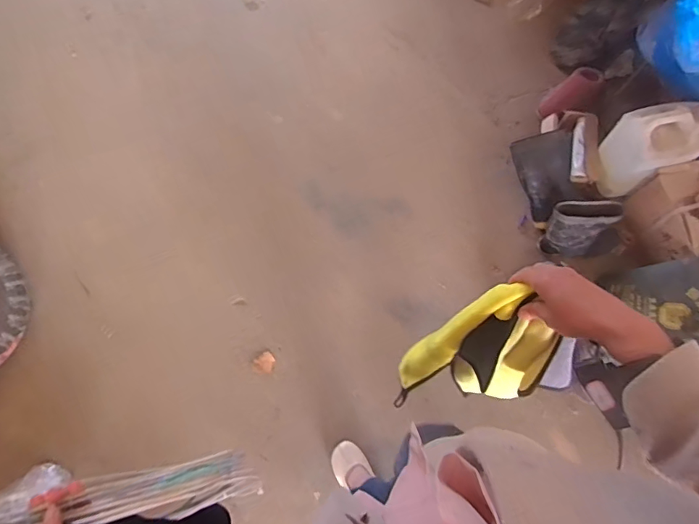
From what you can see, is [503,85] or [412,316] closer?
[412,316]

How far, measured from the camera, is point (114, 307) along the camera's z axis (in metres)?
1.499

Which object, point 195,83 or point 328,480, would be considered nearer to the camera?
point 328,480

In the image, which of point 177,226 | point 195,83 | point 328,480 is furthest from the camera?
point 195,83

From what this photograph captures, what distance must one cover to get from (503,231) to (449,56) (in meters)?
0.798

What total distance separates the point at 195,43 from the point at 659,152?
1.631 metres

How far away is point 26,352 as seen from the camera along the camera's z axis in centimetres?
145.0

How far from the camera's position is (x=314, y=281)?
4.940 ft

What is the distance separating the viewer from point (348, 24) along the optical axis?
1.906 m

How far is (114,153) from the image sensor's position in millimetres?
1683

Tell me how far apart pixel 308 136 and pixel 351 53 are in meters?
0.419

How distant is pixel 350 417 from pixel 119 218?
1001 millimetres

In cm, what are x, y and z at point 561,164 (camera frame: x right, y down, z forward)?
(66.7, -30.6, 151.4)

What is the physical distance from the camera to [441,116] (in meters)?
1.782

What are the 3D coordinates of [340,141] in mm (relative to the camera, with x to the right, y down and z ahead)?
(-33, -423, 1690)

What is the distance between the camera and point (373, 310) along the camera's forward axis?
4.842 ft

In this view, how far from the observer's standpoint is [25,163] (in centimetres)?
164.6

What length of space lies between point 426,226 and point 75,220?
3.778 feet

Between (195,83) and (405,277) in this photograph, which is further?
(195,83)

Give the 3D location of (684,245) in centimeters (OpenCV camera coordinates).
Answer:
(95.4, -4.6, 137.4)

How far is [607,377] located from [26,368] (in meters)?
1.568

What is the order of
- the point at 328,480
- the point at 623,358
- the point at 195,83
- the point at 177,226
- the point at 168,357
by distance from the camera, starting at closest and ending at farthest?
the point at 623,358
the point at 328,480
the point at 168,357
the point at 177,226
the point at 195,83

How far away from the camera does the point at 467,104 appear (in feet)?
5.952
